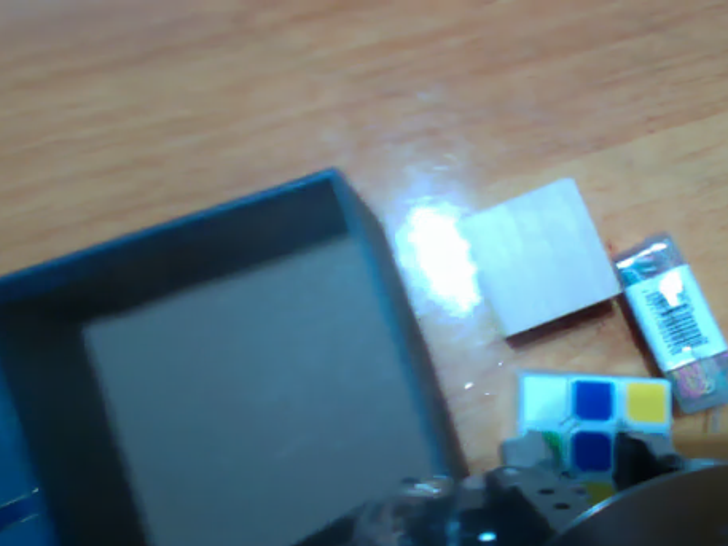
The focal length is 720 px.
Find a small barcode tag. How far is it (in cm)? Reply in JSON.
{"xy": [677, 344], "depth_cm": 34.2}
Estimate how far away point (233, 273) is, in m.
0.390
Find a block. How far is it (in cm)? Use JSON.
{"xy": [542, 260], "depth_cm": 34.5}
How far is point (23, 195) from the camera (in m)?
0.407
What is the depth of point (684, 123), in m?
0.394
